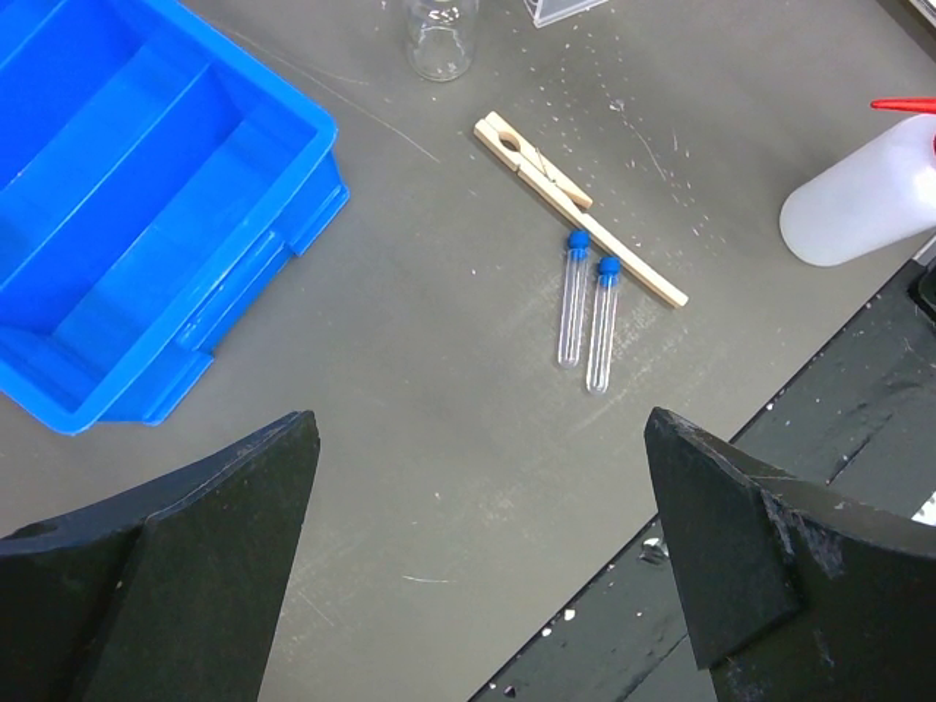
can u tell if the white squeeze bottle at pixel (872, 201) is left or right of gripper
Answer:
right
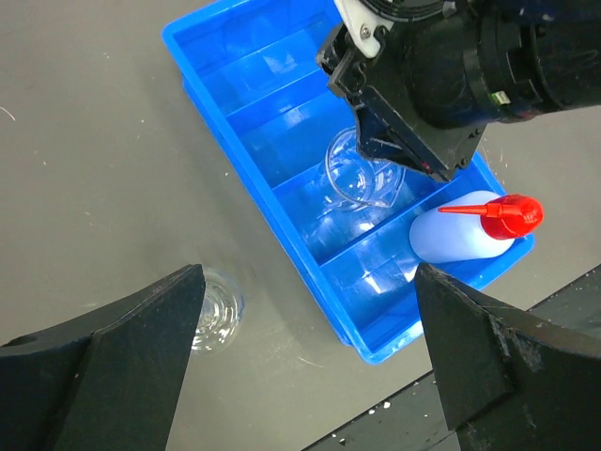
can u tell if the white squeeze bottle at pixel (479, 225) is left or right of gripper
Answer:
right
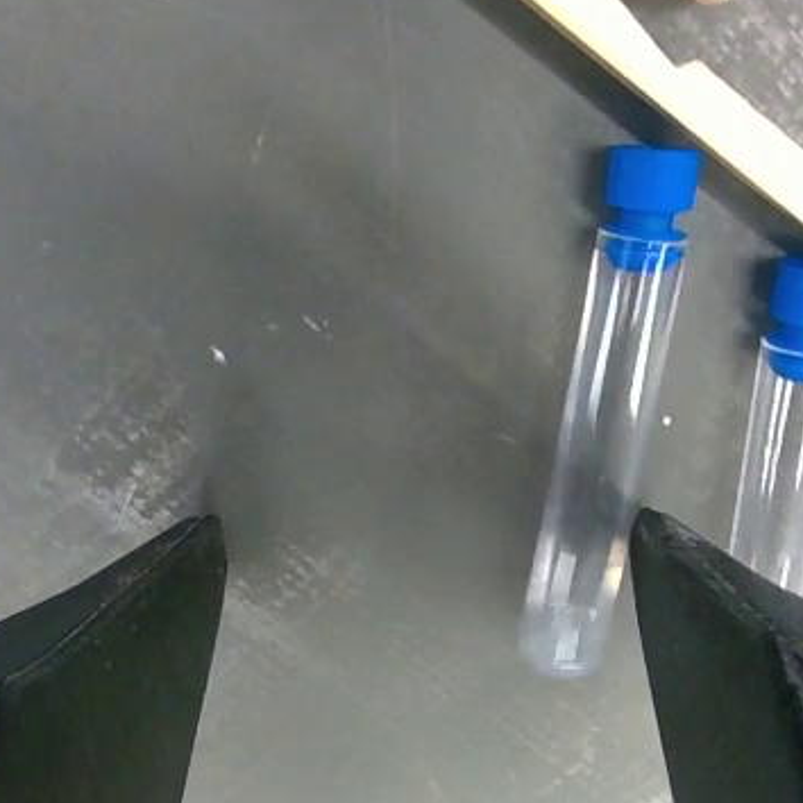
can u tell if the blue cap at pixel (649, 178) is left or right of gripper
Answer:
right
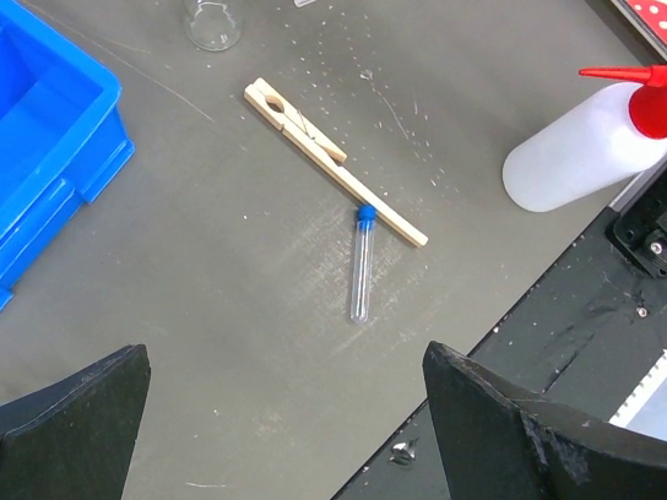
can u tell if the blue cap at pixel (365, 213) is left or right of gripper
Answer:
right
